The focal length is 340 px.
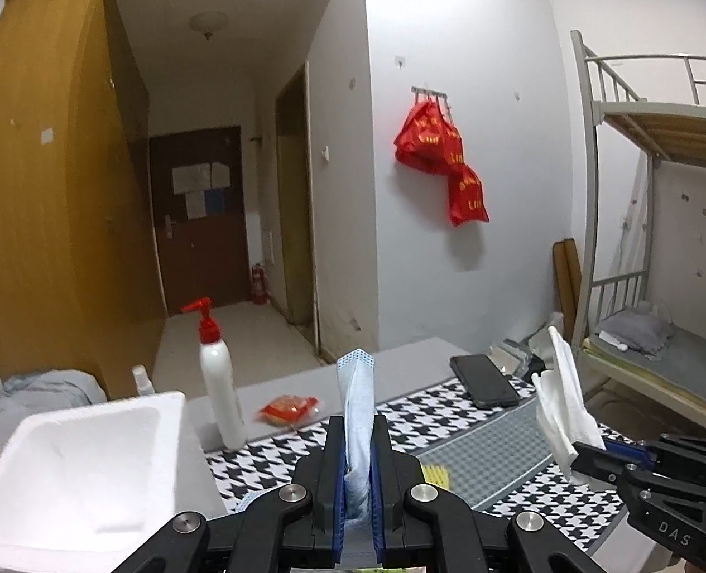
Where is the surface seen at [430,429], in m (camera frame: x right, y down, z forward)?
(0.107, 0.193, 0.432)

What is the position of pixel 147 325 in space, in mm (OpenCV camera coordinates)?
(-1648, 260, 2395)

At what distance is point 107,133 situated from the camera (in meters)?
1.53

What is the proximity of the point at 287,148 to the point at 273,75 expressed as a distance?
0.82 m

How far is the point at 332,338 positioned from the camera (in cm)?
216.3

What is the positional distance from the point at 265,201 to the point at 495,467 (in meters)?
3.41

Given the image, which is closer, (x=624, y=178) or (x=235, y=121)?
(x=624, y=178)

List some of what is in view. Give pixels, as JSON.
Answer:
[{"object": "bunk bed", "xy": [694, 364]}, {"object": "light-blue face mask", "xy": [358, 395]}]

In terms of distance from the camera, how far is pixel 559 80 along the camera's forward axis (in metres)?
1.80

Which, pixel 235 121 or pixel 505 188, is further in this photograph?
pixel 235 121

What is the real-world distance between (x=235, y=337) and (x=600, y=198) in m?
3.05

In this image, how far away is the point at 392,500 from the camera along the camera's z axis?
2.58 inches

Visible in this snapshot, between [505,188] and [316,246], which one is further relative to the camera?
[316,246]

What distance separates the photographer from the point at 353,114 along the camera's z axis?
149.5 centimetres

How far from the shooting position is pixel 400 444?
1.328 ft

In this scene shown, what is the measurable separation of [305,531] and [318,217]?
2.07 meters

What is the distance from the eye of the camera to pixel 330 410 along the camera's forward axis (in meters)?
0.49

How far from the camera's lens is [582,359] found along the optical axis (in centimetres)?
123.1
